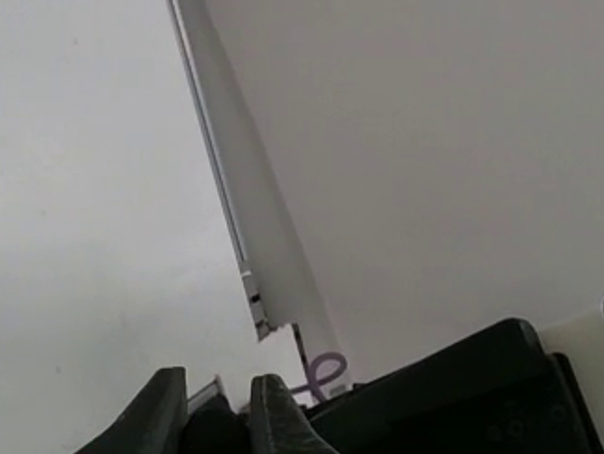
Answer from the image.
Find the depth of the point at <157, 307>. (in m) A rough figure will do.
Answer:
~0.60 m.
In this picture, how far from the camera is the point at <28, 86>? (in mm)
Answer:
~520 mm.
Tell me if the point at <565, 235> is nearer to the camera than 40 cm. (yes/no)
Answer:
No.
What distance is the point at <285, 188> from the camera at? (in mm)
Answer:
~839 mm.
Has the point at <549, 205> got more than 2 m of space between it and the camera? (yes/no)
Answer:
No.
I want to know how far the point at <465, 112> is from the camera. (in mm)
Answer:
~780 mm.
